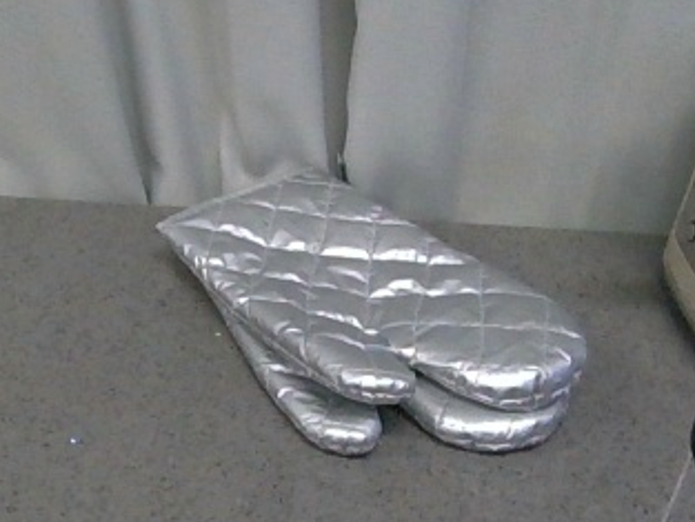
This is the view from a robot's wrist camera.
Of the pair the point at (554,383) and the point at (47,107), the one farther out is the point at (47,107).
A string stretched from the point at (500,178) to the point at (449,454) would measure 26.8 cm.
The distance from the point at (63,518) to the point at (47,107) is 33.6 cm.
